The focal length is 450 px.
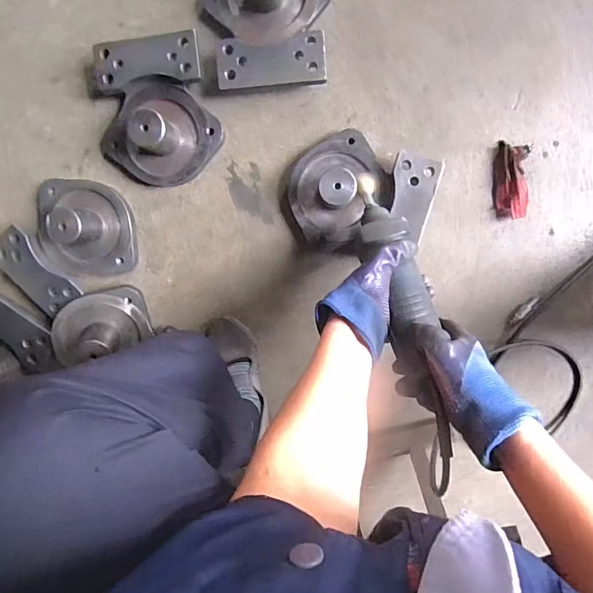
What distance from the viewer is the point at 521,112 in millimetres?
612

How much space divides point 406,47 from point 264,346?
1.541ft

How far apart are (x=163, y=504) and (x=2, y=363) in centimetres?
55.7

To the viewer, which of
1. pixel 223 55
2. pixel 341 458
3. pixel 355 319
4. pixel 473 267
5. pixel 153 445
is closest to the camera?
pixel 153 445

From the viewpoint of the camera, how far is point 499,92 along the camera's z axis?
608 millimetres

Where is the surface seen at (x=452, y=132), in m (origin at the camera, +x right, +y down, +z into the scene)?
(0.219, -0.229, 0.622)

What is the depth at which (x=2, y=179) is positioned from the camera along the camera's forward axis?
0.662m

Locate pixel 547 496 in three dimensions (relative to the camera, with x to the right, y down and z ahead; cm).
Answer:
(19.0, 15.2, 34.0)

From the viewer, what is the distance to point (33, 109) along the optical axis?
2.133 ft

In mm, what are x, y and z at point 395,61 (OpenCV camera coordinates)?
(137, -327, 617)

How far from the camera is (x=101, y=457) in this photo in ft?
0.854

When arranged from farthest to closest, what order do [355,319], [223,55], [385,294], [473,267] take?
[473,267], [223,55], [385,294], [355,319]

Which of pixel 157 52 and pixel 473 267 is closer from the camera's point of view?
pixel 157 52

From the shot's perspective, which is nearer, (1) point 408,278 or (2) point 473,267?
(1) point 408,278

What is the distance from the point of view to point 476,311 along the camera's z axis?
0.661 metres

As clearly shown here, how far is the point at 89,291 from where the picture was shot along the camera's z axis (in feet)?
2.143

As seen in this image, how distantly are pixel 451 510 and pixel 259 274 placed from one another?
498 millimetres

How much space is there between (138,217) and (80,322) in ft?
0.574

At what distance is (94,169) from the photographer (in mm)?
657

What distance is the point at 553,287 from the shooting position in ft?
2.108

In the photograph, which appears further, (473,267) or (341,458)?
(473,267)

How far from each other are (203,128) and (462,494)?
702 mm

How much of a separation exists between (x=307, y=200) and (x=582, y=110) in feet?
1.291
